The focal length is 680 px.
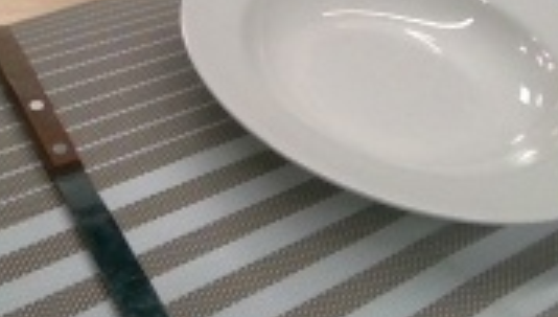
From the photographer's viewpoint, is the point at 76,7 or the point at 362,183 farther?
the point at 76,7

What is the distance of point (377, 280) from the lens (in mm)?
272

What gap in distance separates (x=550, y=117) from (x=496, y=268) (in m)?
0.084

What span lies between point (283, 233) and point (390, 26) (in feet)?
0.511

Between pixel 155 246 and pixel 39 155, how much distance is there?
6.6 centimetres

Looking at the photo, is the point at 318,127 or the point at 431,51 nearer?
the point at 318,127

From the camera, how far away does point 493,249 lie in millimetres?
296

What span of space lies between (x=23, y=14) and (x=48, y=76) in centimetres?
9.0

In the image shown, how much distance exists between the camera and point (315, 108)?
1.056 ft

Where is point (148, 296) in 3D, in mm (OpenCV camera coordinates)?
(-46, 48, 240)

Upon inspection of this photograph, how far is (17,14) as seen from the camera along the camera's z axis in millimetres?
376

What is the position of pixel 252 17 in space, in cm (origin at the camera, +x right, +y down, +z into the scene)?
(-1.4, -7.0, 33.6)

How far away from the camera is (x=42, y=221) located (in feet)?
0.836

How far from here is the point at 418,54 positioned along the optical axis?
1.210 feet

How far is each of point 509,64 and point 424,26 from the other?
4.7 cm

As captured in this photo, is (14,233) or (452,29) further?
(452,29)

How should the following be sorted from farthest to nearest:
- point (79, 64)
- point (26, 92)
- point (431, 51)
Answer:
point (431, 51) > point (79, 64) > point (26, 92)

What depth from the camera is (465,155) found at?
12.43 inches

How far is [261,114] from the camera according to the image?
276mm

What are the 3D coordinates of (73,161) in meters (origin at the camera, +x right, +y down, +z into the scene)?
(-0.083, 0.002, 0.268)

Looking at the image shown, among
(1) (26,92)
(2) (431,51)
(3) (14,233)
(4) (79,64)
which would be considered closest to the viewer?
(3) (14,233)

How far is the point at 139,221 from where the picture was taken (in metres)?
0.265

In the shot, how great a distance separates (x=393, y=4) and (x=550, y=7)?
78 mm
